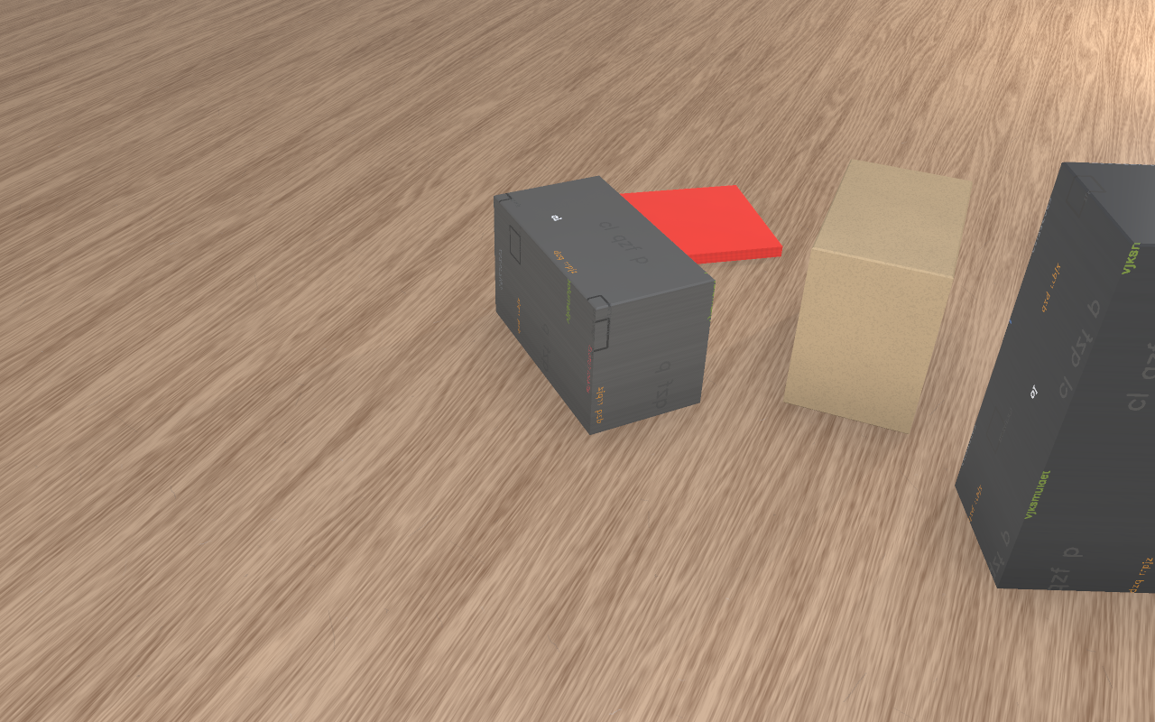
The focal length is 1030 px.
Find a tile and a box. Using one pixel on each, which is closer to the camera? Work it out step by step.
Tile: pixel (708, 223), depth ≈ 69.0 cm
Box: pixel (877, 293), depth ≈ 49.2 cm
Depths: 49.2 < 69.0
Answer: box
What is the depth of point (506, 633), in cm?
41.9
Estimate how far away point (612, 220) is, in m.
0.544
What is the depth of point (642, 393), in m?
0.520
